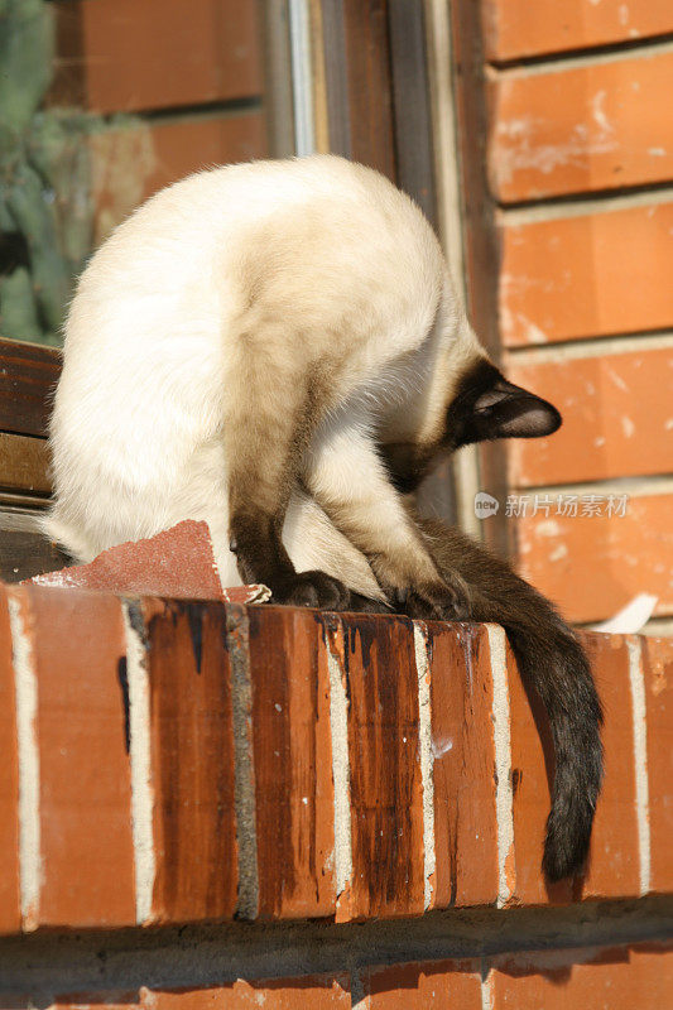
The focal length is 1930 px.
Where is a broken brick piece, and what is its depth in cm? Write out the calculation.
Location: (158, 570)
Opposite edges: (27, 580), (269, 592)
Apparent size = √((269 - 27)² + (592 - 580)²) = 242 px
Actual size ≈ 13.7 cm
Distance from the camera = focal length × actual size / apparent size = 1930 × 13.7 / 242 = 109.3 cm
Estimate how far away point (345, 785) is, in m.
1.026
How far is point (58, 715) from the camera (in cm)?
88.9
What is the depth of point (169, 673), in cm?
93.6
